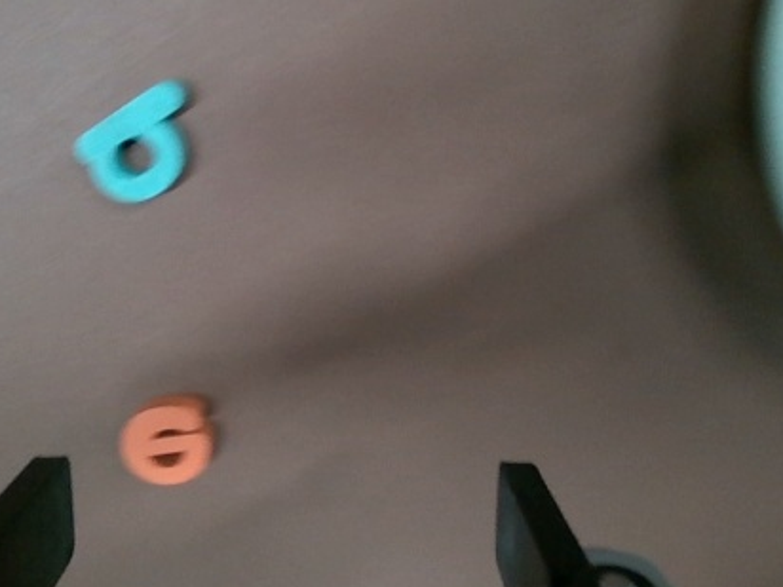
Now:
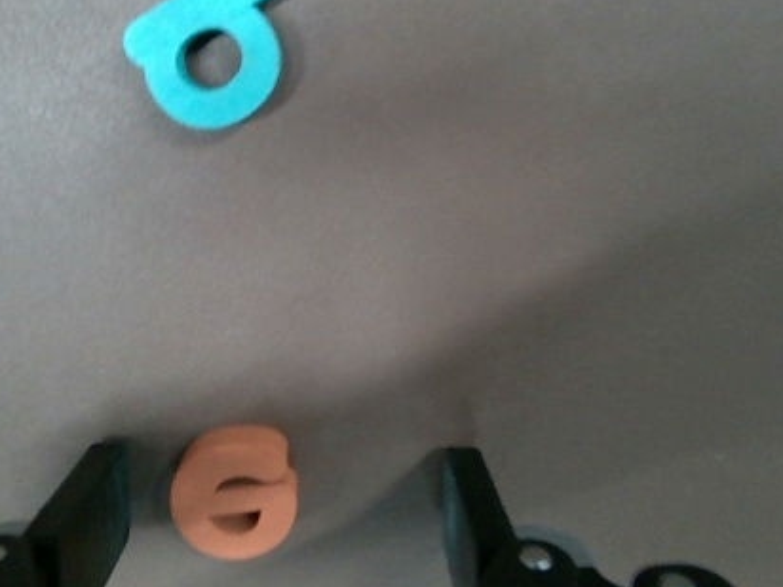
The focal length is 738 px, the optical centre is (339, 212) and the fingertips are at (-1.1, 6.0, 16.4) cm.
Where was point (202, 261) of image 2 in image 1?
[136, 285]
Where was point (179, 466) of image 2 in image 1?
[127, 424]
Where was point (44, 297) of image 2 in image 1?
[32, 312]
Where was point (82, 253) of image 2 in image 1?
[56, 283]
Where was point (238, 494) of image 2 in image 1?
[169, 441]
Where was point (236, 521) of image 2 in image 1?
[169, 459]
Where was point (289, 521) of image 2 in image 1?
[208, 456]
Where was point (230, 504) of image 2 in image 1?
[164, 447]
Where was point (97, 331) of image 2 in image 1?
[69, 334]
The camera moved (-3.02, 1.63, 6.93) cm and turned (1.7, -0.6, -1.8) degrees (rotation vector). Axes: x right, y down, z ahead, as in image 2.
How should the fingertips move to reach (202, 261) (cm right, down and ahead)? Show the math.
In image 1: (136, 285)
Lens distortion: small
Without the rotation = (136, 285) rotated by (-1.7, 0.6, 1.8) degrees = (141, 301)
Parallax in x = 141 − 202 = -61 px
Pixels from centre = 141 − 339 = -198 px
Depth = (focal length × move right − pixels from centre × move ahead) / parallax = (738 × (-3.02) − (-198) × 6.93) / (-61) = (-2228.76 − (-1372.14)) / (-61) = -856.62 / (-61) = 14.0 cm
Right of the camera = (x − centre x) × depth / focal length = (202 − 339) × 14.0 / 738 = -2.6 cm
Down from the camera = (y − centre y) × depth / focal length = (261 − 212) × 14.0 / 738 = 0.9 cm
From the fingertips = (right, down, depth) − fingertips = (-2.6, 0.9, 14.0) − (-1.1, 6.0, 16.4) = (-1.5, -5.1, -2.4) cm
Would closing now pinch that exact spot? no
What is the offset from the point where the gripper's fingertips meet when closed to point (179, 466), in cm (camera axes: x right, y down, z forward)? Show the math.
In image 1: (127, 424)
Lens distortion: small
Without the rotation = (127, 424) rotated by (-1.7, 0.6, 1.8) degrees = (127, 441)
Parallax in x = 127 − 179 = -52 px
Pixels from centre = 127 − 339 = -212 px
Depth = (focal length × move right − pixels from centre × move ahead) / parallax = (738 × (-3.02) − (-212) × 6.93) / (-52) = (-2228.76 − (-1469.16)) / (-52) = -759.6 / (-52) = 14.6 cm
Right of the camera = (x − centre x) × depth / focal length = (179 − 339) × 14.6 / 738 = -3.2 cm
Down from the camera = (y − centre y) × depth / focal length = (466 − 212) × 14.6 / 738 = 5.0 cm
From the fingertips = (right, down, depth) − fingertips = (-3.2, 5.0, 14.6) − (-1.1, 6.0, 16.4) = (-2.1, -1.0, -1.8) cm
Would closing now pinch that exact spot? maybe
